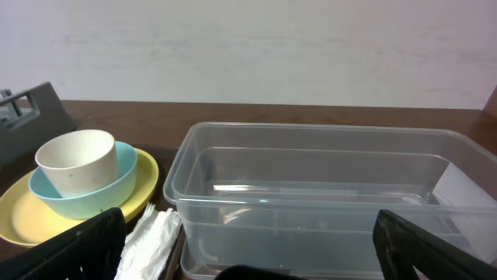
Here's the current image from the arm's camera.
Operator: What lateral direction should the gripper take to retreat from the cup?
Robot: right
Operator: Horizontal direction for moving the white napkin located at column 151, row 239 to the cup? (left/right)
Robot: left
